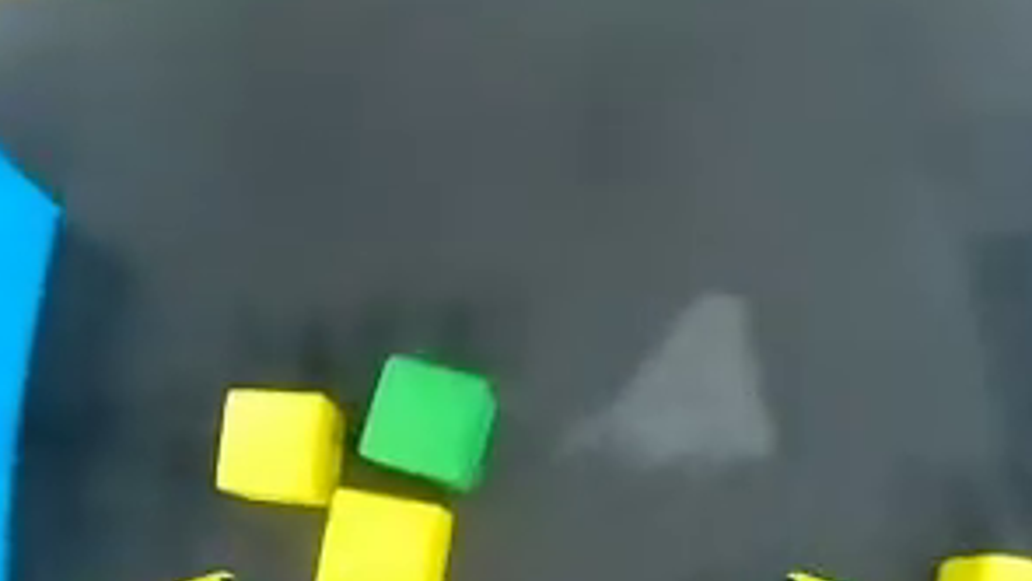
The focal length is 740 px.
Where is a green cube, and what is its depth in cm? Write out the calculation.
Location: (432, 425)
Endpoints: (373, 403), (492, 443)
Span in pixels = √((492 − 373)² + (443 − 403)²) = 126 px
True span ≈ 3.5 cm
Depth = focal length × true span / span in pixels = 740 × 3.5 / 126 = 20.6 cm
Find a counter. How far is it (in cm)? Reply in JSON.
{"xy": [624, 148], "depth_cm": 25.9}
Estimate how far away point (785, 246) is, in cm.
24.5
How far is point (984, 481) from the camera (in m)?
0.215
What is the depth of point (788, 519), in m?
0.215
